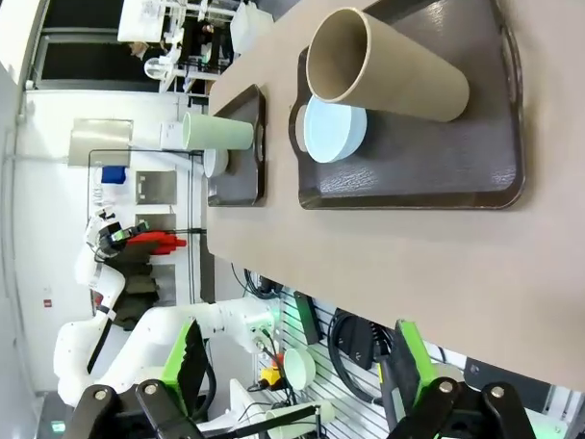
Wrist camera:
Q1. Estimate depth: the point at (436, 257). Report lengths in centimeters. Round it. Number only.
A1. 38

Q2. Need to know the nearer one: the point at (315, 245) or the point at (579, 314).
A2. point at (579, 314)

Q3. Compute the depth of the point at (132, 296) in camera coordinates. Report lengths in centimeters. Round it. Number only.
A3. 372

Q4. From the camera, how far is the point at (190, 380), in centimeters? Round it. Number only.
A4. 11

Q5. What is the distance between the camera and the point at (337, 312), in centimeters? Round it. Number only.
A5. 75

